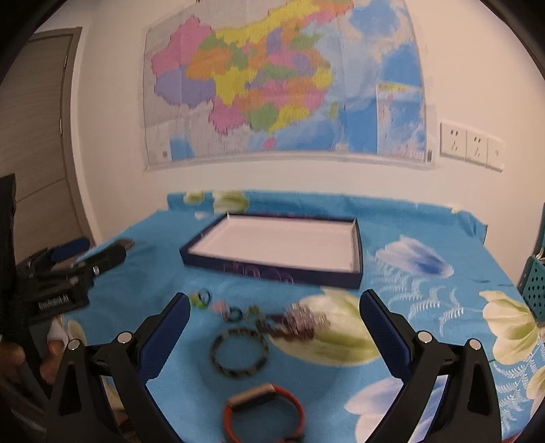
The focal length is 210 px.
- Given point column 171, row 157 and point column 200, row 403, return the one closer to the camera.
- It's point column 200, row 403.
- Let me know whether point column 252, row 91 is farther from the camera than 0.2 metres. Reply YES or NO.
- YES
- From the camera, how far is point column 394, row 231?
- Looks like 0.41 metres.
